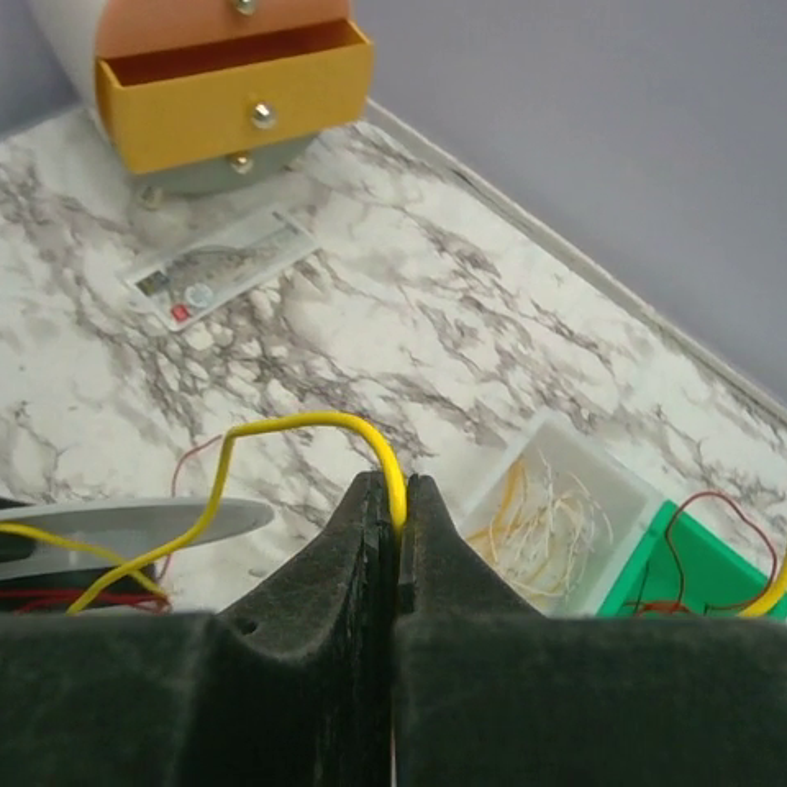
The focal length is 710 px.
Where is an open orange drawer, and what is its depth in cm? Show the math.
Pixel: (227, 82)
Edges: (102, 119), (369, 76)
Size in pixels = √((369 - 102)² + (119 - 76)²) = 270 px
Real size ≈ 22.5 cm
Depth = focal length × real size / size in pixels = 710 × 22.5 / 270 = 59.2 cm
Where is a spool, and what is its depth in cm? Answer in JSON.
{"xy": [138, 527], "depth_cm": 28.6}
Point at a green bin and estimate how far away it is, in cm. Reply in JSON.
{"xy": [697, 566], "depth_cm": 56.1}
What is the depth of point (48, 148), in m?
0.683
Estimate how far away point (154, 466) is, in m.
0.552
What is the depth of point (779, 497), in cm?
68.2
